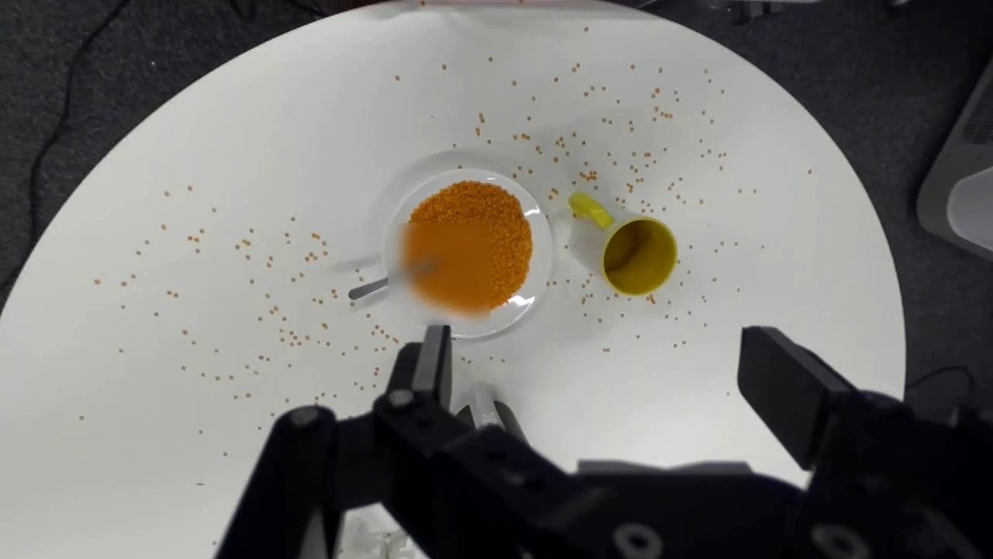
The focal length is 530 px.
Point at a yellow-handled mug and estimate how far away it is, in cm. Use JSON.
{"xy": [625, 247], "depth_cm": 61.6}
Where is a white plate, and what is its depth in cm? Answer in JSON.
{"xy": [512, 311], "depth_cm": 60.8}
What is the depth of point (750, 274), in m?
0.675
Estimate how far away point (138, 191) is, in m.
0.513
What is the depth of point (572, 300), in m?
0.634
